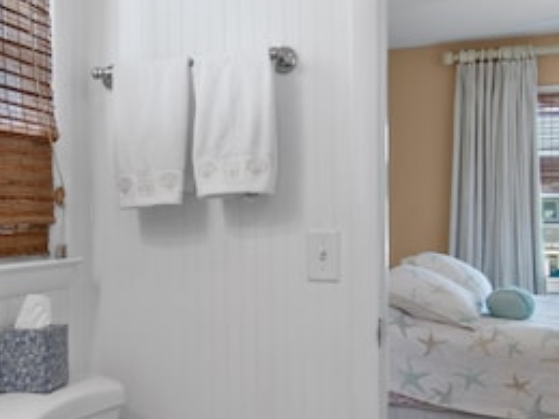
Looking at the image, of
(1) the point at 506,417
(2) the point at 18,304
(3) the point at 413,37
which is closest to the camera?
(2) the point at 18,304

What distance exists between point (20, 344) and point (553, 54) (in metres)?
4.74

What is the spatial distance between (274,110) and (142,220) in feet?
1.52

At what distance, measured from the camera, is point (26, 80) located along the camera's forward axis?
171 cm

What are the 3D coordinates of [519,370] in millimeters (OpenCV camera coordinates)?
(908, 620, 2950)

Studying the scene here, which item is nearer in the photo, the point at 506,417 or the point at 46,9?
the point at 46,9

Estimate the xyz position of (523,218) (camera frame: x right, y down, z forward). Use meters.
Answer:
(1.66, 0.06, 5.34)

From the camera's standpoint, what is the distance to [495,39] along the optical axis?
5450 millimetres

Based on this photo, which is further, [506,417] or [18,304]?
[506,417]

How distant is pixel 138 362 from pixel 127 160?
0.53 metres

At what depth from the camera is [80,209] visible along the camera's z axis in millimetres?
1907

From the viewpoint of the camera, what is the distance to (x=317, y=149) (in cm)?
177

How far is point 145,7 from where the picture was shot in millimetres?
1904

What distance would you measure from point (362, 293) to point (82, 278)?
0.72 metres

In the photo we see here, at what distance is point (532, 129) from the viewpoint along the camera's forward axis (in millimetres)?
5382

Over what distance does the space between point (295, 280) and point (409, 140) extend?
13.4ft

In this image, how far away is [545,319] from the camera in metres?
3.50

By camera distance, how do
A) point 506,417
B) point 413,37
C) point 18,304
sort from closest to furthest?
point 18,304, point 506,417, point 413,37

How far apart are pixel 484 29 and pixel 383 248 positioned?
12.3 feet

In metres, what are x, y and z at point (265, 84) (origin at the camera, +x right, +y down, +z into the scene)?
(-0.04, -0.28, 1.71)

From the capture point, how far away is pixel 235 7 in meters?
1.83

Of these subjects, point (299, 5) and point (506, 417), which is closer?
point (299, 5)

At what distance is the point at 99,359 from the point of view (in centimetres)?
194
